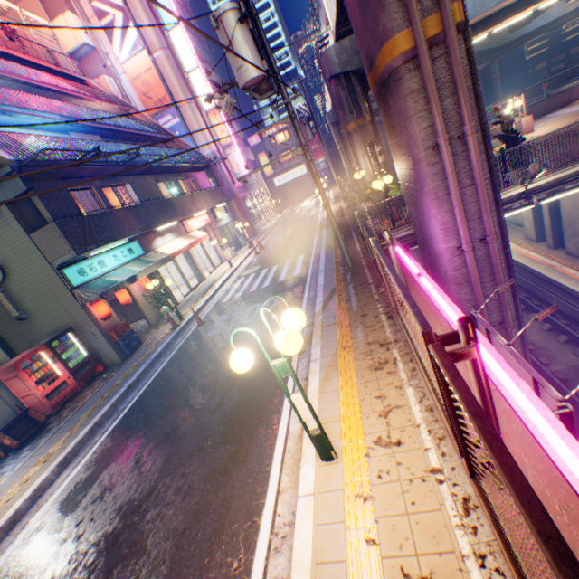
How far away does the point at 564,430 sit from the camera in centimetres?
284

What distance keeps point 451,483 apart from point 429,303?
228 cm

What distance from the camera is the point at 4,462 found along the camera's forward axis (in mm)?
7922

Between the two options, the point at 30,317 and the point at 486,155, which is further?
the point at 30,317

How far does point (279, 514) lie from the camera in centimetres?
372

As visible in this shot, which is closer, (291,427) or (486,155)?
(291,427)

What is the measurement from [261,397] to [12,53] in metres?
25.4

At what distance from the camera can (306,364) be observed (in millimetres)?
6430

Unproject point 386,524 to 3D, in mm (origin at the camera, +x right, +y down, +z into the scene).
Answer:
(997, 2407, 2969)

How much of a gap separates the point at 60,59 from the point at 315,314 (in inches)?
1151

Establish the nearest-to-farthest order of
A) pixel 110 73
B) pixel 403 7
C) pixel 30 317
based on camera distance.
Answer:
1. pixel 403 7
2. pixel 30 317
3. pixel 110 73

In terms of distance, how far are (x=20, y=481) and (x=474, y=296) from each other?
467 inches

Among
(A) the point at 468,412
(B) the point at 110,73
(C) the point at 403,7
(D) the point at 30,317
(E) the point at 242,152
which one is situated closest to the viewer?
(A) the point at 468,412

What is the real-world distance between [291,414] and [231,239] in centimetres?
2171

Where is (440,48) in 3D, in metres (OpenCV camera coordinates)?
(3.09, -4.95, 5.94)

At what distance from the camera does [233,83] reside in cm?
844

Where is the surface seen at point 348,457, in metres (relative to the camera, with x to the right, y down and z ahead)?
(0.78, 2.20, 3.80)

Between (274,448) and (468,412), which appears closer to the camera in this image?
(468,412)

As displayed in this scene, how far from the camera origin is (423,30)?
18.9 feet

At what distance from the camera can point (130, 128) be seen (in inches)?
744

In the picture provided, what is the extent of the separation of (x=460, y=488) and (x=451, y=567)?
680 millimetres

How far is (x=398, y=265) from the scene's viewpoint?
4.08 meters

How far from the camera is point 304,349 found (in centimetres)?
700
